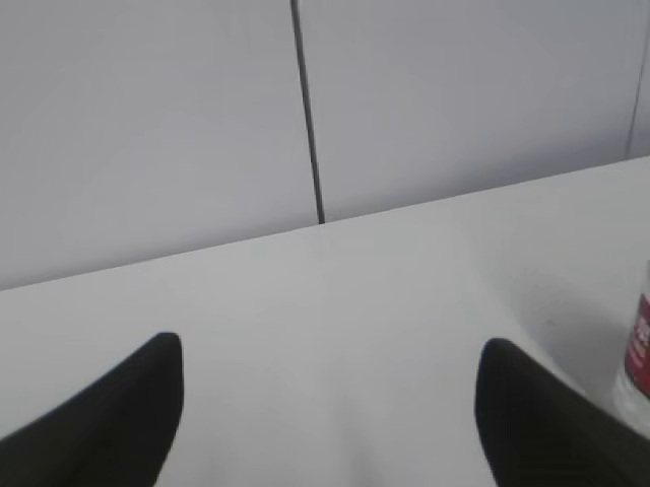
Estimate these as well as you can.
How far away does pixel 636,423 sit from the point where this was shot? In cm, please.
26.7 centimetres
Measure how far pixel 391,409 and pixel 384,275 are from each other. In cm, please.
14.4 centimetres
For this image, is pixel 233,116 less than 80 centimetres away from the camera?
Yes
